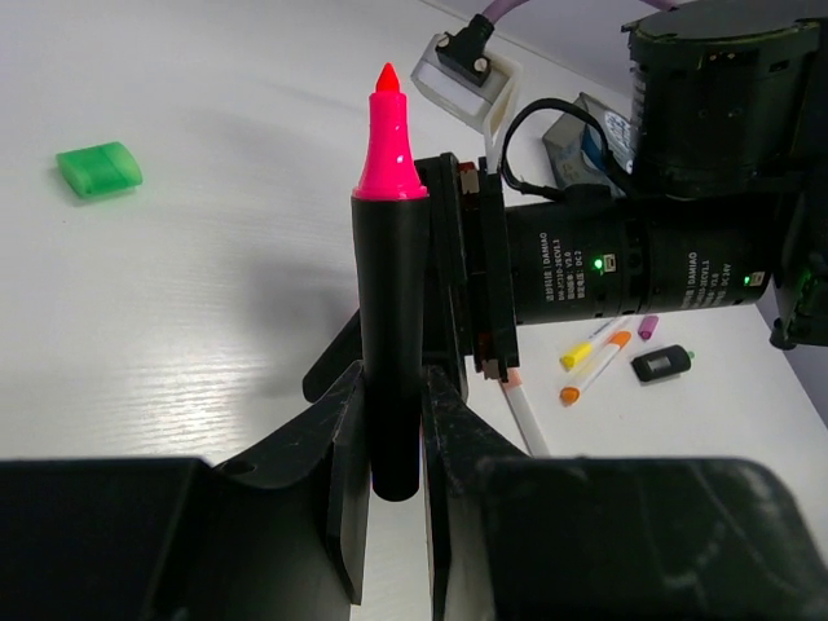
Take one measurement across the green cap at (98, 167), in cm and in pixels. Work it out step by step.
True span ≈ 2.7 cm
Edges: (93, 146), (106, 197)
Apparent span = √((106 - 93)² + (197 - 146)²) = 53 px
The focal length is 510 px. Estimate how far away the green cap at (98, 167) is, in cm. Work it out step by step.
Distance from the camera = focal length · true span / apparent span = 510 · 2.7 / 53 = 26.0 cm
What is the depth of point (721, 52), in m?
0.15
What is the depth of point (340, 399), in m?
0.11
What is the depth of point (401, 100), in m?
0.10
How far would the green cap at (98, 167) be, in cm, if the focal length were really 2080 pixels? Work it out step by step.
Distance from the camera = focal length · true span / apparent span = 2080 · 2.7 / 53 = 106.0 cm
